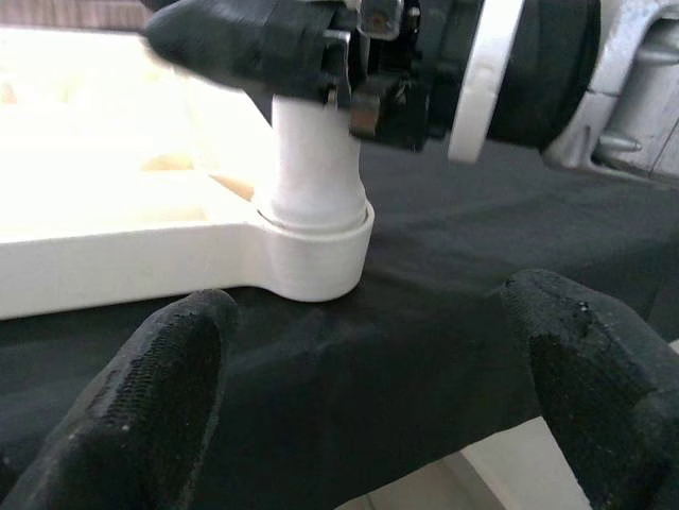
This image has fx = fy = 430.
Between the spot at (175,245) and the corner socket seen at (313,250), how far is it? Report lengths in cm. 6.2
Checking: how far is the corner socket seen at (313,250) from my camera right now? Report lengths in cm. 20.3
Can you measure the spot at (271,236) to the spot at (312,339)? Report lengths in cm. 5.4
